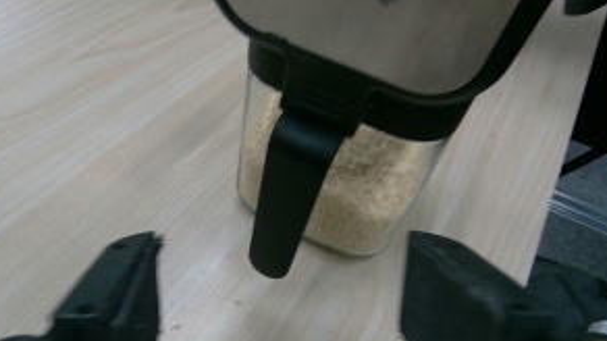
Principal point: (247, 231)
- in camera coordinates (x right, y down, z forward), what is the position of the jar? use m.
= (0.045, -0.023, 0.151)
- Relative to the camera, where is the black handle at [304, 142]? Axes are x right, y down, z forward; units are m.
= (0.016, -0.025, 0.125)
